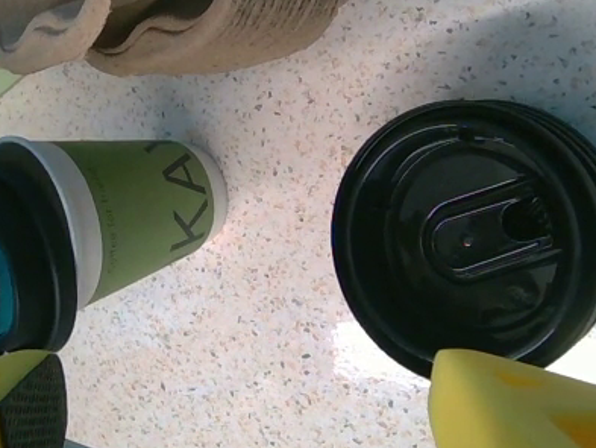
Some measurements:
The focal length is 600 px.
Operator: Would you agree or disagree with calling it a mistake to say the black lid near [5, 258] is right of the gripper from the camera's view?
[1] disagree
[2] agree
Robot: 2
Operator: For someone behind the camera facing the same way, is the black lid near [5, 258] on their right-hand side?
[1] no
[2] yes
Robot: 1
